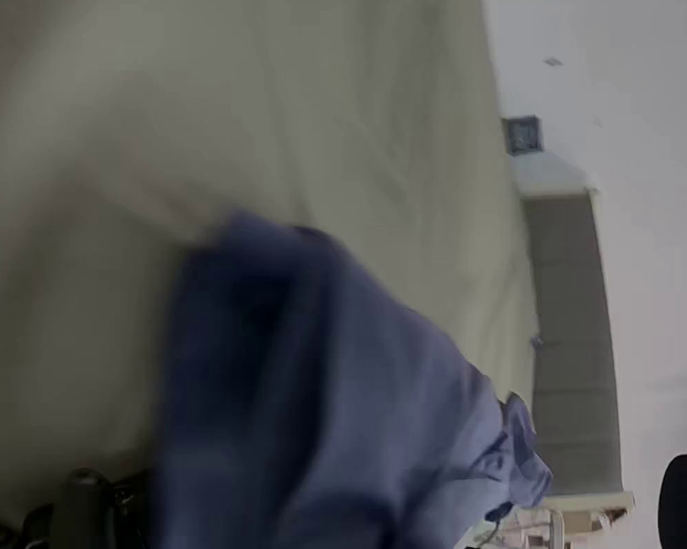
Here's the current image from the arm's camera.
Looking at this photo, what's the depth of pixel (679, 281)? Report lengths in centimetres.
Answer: It's roughly 174.8cm from the lens.
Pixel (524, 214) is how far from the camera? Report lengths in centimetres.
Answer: About 137.8cm.
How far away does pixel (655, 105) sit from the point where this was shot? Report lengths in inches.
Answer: Its depth is about 37.9in.
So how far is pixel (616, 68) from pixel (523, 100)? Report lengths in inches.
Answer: Close to 13.2in.
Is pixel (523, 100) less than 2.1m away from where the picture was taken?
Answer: yes
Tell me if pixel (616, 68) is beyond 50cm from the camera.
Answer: yes
